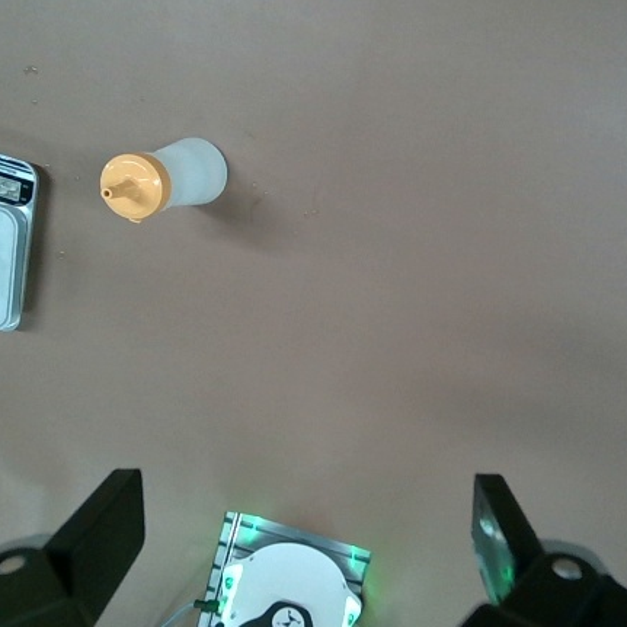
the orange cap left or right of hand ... left
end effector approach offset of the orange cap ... 30.3cm
